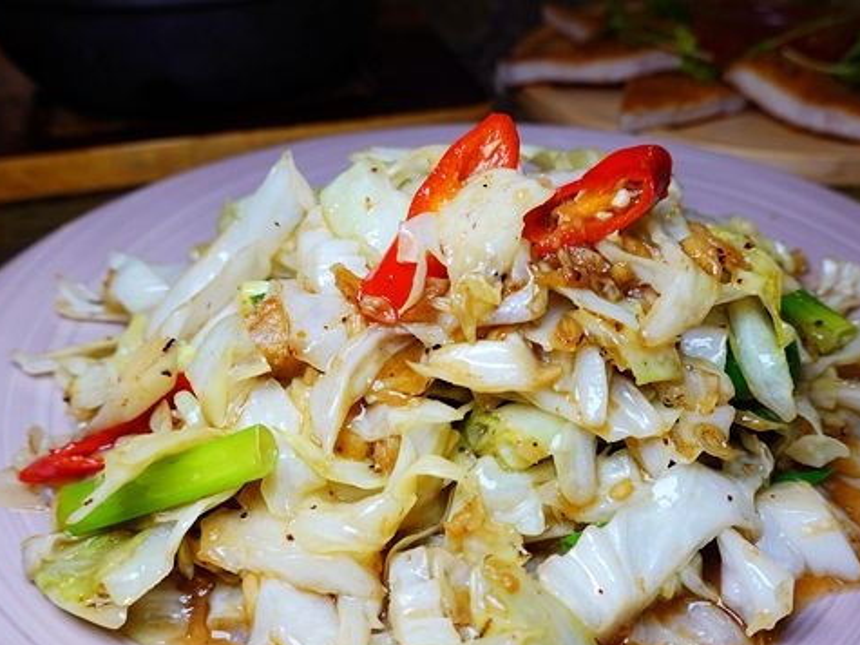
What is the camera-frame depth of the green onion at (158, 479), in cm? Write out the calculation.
Opposite edges: (56, 518), (277, 447)
True size across the view ≈ 4.8 cm
Size in the image = √((277 − 56)² + (518 − 447)²) = 232 px
Focal length ≈ 780 px
Distance from the camera = focal length × true size ÷ size in the image = 780 × 4.8 ÷ 232 = 16.1 cm
